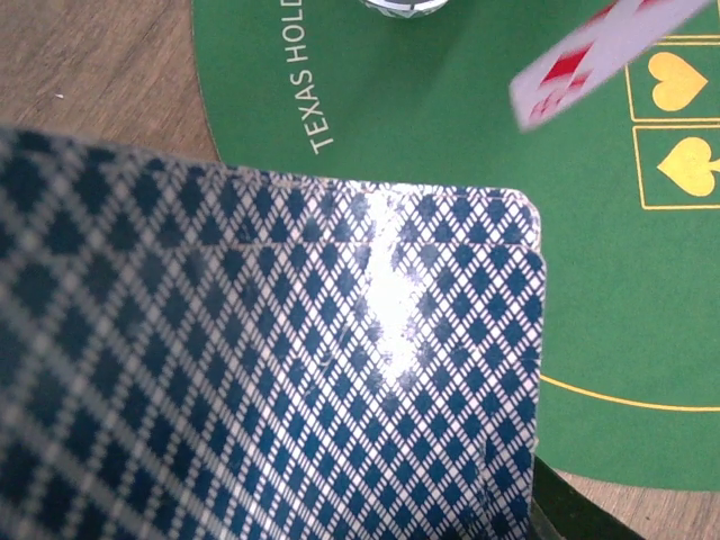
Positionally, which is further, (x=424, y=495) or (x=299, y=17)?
(x=299, y=17)

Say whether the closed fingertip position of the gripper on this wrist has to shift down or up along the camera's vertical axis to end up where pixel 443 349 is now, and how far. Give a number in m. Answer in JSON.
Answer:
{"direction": "up", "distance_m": 0.025}

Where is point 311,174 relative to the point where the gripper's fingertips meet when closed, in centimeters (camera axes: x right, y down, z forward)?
(-2.6, -8.1, 11.2)

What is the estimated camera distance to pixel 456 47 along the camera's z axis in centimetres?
21.9

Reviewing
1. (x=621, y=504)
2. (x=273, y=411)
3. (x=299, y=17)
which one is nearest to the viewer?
(x=273, y=411)

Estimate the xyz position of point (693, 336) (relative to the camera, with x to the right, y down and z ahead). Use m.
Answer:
(0.156, 0.030, 0.207)

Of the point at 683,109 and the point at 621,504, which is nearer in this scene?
the point at 621,504

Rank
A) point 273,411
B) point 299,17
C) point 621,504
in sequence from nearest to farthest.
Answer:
point 273,411 → point 621,504 → point 299,17

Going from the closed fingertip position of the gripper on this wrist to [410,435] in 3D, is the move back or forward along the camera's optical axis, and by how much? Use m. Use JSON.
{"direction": "back", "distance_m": 0.037}

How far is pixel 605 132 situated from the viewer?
0.218m

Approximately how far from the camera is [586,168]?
0.704 feet

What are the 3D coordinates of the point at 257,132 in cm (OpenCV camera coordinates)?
(-5.1, -6.7, 20.8)

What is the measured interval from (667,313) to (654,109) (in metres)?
0.103

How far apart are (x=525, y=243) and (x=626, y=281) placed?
0.610ft

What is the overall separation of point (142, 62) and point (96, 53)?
0.075ft

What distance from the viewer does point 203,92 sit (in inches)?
8.25

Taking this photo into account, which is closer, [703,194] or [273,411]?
[273,411]

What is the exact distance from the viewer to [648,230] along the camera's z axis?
212mm

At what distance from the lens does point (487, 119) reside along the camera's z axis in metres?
0.215

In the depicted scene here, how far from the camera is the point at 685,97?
0.222 m

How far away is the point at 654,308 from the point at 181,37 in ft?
0.866

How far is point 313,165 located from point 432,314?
16.5cm

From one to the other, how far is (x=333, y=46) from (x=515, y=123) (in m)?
0.097

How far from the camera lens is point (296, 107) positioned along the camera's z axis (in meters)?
0.211

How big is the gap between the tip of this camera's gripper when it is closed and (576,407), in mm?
145

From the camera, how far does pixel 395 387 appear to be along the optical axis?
0.189ft

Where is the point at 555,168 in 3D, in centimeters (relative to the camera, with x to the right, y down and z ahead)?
(9.3, -5.2, 21.4)
